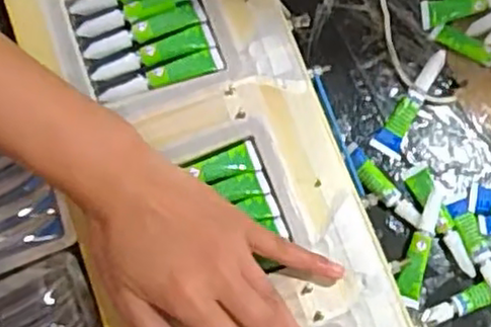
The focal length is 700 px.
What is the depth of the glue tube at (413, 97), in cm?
49.3
